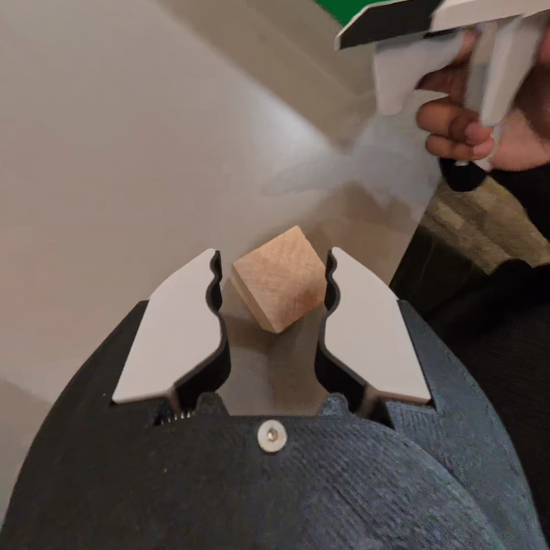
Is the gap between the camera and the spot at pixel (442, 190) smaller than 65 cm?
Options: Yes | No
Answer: No
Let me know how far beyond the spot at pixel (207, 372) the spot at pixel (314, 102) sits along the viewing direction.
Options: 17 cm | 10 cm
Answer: 17 cm
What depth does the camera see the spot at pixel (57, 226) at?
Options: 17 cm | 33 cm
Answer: 17 cm
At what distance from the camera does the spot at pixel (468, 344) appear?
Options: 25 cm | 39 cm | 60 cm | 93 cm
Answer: 25 cm
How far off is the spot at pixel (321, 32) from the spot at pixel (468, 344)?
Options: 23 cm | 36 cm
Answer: 36 cm
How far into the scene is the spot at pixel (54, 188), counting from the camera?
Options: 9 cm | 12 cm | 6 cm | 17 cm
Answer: 17 cm
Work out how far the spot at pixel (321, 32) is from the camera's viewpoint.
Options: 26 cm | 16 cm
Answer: 26 cm
